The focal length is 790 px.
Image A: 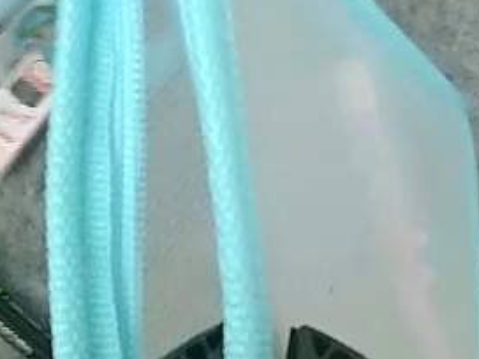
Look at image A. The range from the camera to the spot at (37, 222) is 260 millimetres.
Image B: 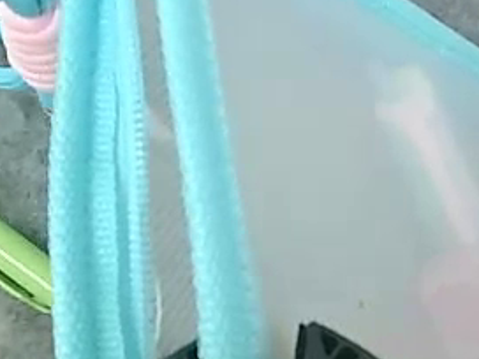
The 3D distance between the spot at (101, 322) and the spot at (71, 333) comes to 5 millimetres.
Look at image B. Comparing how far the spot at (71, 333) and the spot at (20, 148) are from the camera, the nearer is the spot at (71, 333).
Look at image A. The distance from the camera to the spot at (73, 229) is 133 millimetres.
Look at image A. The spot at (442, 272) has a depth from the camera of 269 millimetres.
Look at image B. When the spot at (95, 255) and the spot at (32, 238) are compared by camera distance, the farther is the spot at (32, 238).
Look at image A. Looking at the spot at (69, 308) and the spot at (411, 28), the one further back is the spot at (411, 28).
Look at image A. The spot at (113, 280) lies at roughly 135 millimetres from the camera.
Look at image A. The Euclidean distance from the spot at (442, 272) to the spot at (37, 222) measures 135 millimetres.
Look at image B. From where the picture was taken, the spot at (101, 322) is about 135 millimetres away.
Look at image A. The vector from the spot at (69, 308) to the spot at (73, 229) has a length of 13 millimetres.
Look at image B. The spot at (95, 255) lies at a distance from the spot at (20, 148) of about 127 millimetres.
